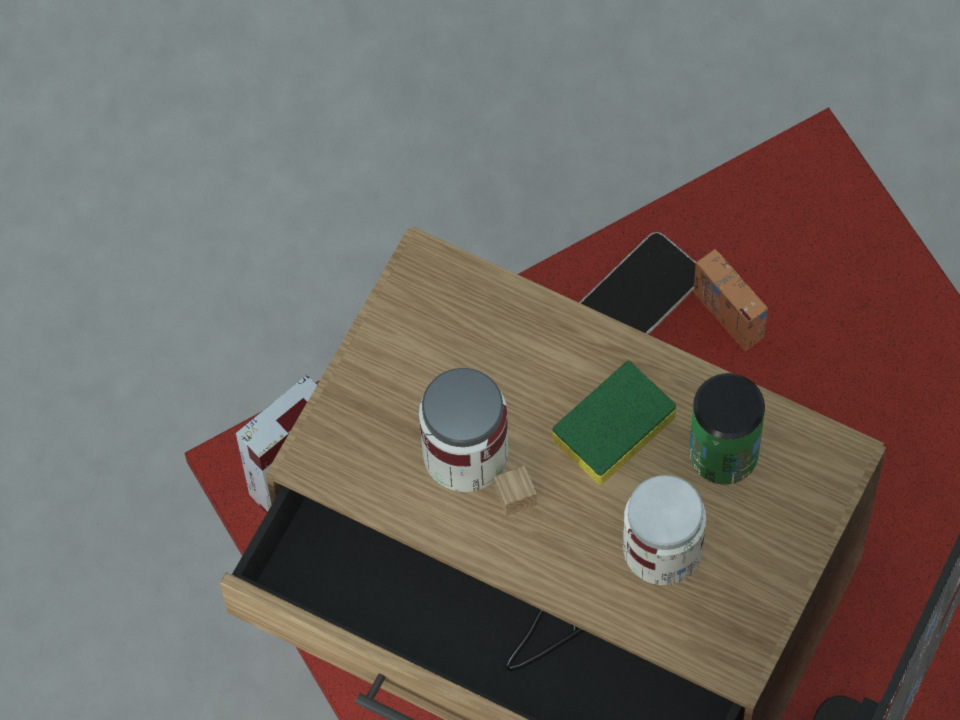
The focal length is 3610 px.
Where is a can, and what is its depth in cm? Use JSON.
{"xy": [726, 428], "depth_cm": 330.9}
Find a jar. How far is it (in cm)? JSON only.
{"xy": [464, 430], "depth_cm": 331.2}
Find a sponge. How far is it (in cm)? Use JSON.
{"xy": [614, 422], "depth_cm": 341.2}
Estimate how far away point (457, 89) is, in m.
4.621
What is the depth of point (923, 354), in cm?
379.8
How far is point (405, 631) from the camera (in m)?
3.468
